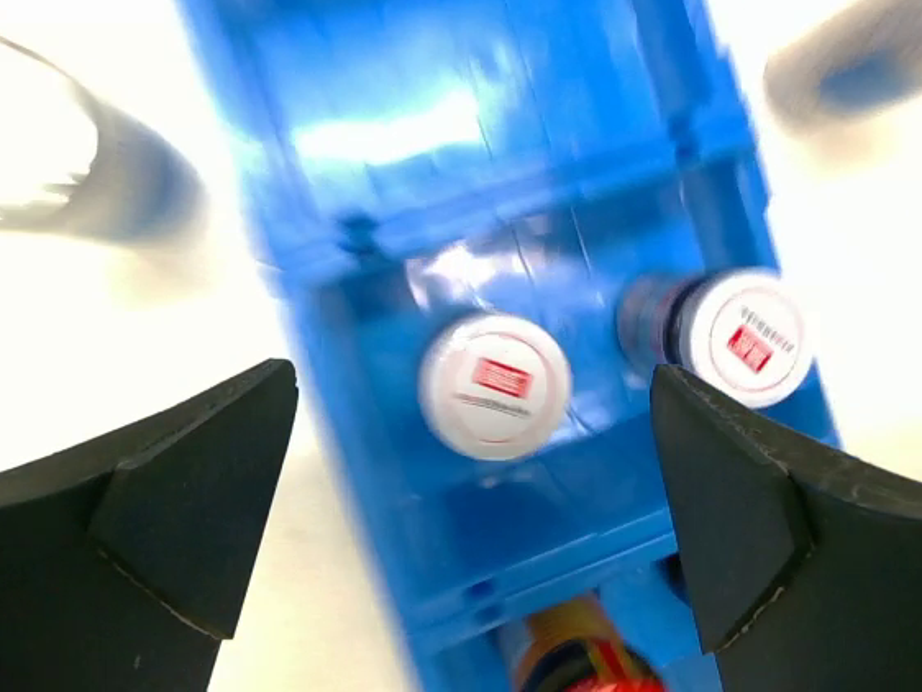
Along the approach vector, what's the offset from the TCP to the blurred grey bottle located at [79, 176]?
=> 2.9 in from the fingertips.
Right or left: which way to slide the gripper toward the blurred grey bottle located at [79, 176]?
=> It's left for the blurred grey bottle located at [79, 176].
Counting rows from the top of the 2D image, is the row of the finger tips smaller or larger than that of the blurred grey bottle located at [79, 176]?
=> The row number is larger for the finger tips.
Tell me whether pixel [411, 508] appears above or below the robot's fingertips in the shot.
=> Pixel [411, 508] appears below the robot's fingertips in the shot.
